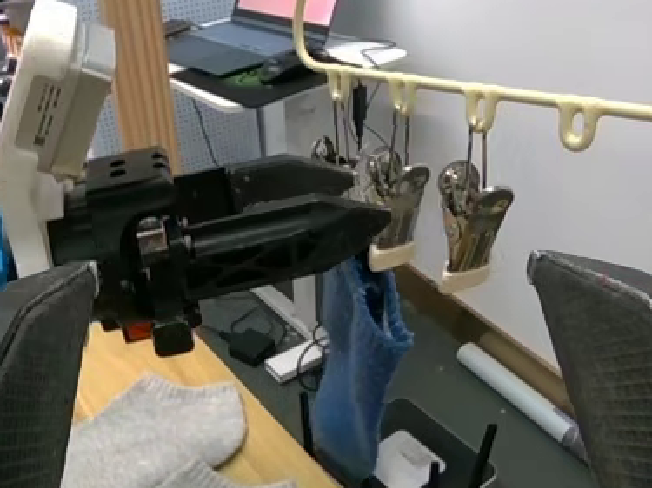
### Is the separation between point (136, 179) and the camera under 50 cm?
Yep

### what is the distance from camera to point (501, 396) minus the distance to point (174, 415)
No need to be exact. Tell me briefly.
The depth of point (501, 396) exceeds that of point (174, 415) by 91 cm.

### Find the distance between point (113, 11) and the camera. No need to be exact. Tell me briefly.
Point (113, 11) sits 49 cm from the camera.

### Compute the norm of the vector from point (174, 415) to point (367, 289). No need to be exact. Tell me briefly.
In the real scene, point (174, 415) and point (367, 289) are separated by 23 cm, point to point.

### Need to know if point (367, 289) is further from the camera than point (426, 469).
Nope

